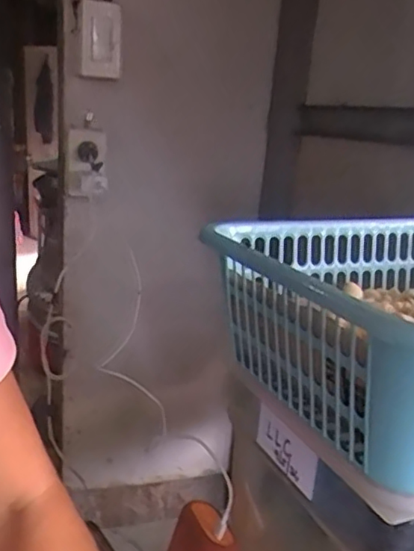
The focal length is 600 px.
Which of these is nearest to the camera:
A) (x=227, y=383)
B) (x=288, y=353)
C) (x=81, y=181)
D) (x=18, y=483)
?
(x=18, y=483)

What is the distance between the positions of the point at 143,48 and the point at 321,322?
1.297m

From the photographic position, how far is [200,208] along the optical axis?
56.15 inches

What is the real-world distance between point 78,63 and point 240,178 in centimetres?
43.5

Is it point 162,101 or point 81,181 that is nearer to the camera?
point 81,181

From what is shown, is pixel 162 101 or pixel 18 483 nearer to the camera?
pixel 18 483

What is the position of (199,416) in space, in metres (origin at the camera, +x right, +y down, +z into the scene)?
(-0.016, 0.322, 1.338)

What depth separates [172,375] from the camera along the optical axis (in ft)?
4.532

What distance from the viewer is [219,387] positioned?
132.3 cm

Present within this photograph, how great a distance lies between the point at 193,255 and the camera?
142.4 centimetres

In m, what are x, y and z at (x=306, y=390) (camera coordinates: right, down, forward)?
(0.075, 0.087, 0.447)

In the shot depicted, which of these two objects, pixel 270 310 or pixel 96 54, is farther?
pixel 96 54

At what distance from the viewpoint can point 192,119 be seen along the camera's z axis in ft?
4.871

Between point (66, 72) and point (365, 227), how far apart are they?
737 millimetres

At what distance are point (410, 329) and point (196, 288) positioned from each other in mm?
1080

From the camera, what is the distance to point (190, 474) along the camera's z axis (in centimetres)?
144.5

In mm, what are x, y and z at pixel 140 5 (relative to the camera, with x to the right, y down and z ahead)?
(-166, -661, 1541)

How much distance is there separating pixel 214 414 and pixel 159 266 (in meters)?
0.381

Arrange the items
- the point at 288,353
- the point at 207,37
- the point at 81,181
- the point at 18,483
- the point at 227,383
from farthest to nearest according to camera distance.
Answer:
the point at 207,37 > the point at 227,383 > the point at 81,181 > the point at 288,353 > the point at 18,483

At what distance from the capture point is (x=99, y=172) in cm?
111.0

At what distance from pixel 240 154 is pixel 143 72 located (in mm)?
361

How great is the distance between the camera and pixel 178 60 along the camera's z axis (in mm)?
1507

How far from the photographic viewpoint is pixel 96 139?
3.795ft
